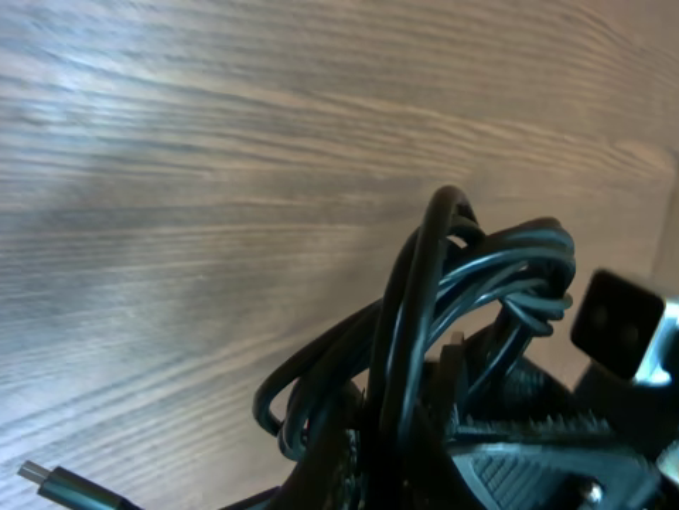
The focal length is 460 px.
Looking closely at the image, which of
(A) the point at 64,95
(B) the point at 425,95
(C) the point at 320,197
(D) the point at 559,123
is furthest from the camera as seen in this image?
(D) the point at 559,123

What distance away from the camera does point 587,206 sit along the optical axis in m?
0.551

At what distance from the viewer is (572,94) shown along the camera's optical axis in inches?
18.54

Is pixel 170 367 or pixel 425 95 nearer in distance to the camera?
pixel 170 367

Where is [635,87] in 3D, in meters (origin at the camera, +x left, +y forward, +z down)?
(-0.382, 0.554, -0.217)

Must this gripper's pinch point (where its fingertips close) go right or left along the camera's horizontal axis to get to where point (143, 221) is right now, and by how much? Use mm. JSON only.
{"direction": "left", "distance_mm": 114}

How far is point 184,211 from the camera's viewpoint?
0.889 feet

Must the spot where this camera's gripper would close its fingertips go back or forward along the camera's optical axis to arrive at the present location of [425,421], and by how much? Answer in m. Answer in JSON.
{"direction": "back", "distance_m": 0.017}

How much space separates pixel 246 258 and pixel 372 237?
10.3 cm

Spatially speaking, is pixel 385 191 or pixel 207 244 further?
pixel 385 191

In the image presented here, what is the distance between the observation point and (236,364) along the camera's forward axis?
0.317 meters

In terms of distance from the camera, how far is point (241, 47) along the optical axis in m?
0.265

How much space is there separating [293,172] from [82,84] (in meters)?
0.122

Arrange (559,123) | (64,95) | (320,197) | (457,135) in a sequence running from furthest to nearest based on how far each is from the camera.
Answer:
(559,123) > (457,135) > (320,197) > (64,95)

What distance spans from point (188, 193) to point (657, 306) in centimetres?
24.2

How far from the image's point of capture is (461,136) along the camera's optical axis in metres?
0.387

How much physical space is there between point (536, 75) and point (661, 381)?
0.339 meters

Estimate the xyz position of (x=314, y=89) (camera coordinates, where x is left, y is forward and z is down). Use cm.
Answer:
(1.5, 29.8, -10.6)

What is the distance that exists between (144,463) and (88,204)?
0.164 metres

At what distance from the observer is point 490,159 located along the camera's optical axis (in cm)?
41.8

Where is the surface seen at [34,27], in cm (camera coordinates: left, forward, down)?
(13.2, 21.4, -9.9)

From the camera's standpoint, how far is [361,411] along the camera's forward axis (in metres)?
0.084

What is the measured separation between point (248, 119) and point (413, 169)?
143mm

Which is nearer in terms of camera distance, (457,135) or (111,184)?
(111,184)

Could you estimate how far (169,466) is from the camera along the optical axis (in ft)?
1.006

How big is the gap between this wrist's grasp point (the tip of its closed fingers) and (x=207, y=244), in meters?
0.211

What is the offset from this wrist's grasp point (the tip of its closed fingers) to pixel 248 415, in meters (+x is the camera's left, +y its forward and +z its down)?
(0.072, 0.238, 0.080)
